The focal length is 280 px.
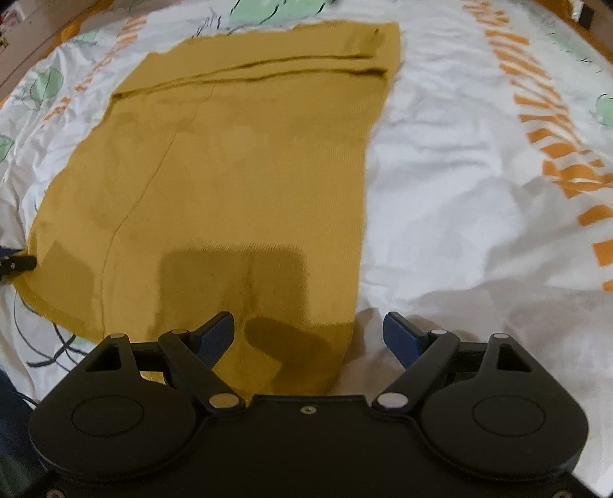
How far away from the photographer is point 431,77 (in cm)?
25.1

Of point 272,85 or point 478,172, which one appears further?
point 272,85

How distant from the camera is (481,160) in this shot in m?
0.193

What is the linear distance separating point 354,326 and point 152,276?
0.139m

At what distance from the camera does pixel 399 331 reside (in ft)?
0.364

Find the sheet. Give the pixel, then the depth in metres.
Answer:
(479,192), 0.179 metres

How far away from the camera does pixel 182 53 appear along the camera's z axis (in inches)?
13.90

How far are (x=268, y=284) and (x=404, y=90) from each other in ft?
0.739

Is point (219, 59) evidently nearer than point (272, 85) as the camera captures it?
No

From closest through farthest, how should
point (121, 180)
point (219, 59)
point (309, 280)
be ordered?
point (309, 280), point (121, 180), point (219, 59)

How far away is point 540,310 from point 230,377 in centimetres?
16.7

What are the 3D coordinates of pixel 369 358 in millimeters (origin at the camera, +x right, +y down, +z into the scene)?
(34, 61, 148)

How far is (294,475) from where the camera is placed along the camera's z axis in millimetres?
37

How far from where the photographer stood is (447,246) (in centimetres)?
16.8

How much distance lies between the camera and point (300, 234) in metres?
0.174

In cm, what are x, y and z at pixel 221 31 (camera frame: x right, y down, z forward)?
(-15.8, -39.2, 38.7)

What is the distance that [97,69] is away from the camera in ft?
1.470

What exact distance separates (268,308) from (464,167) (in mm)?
173
